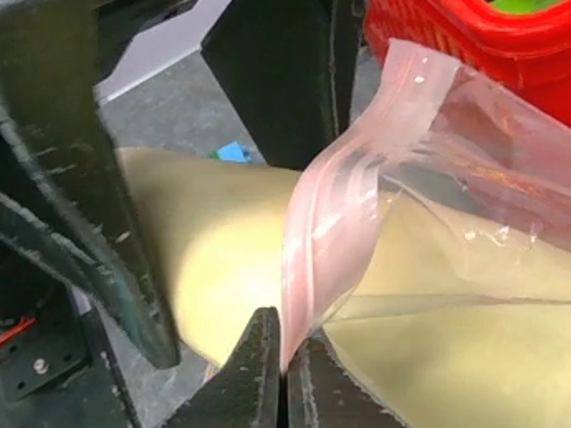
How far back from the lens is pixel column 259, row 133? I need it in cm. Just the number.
23
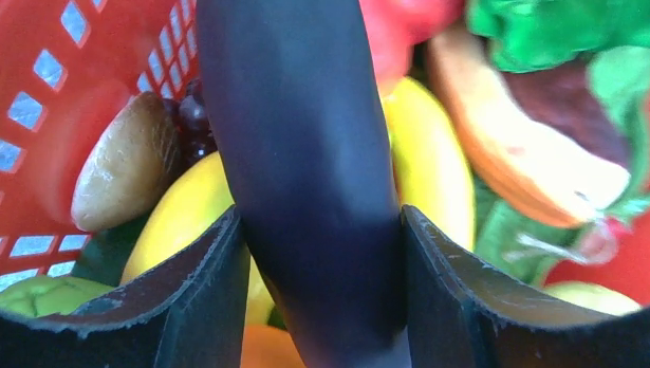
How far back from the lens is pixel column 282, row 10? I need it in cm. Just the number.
11
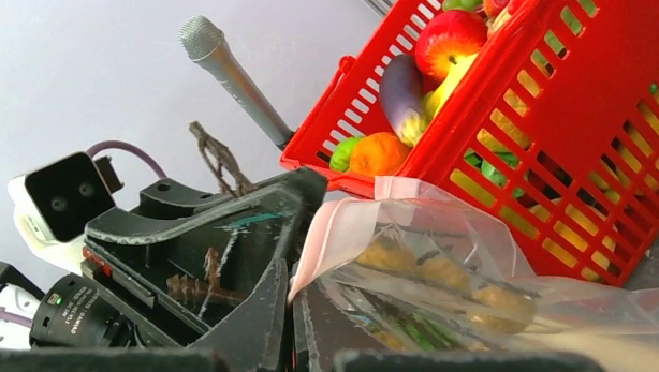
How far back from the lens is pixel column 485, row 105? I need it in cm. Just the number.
29
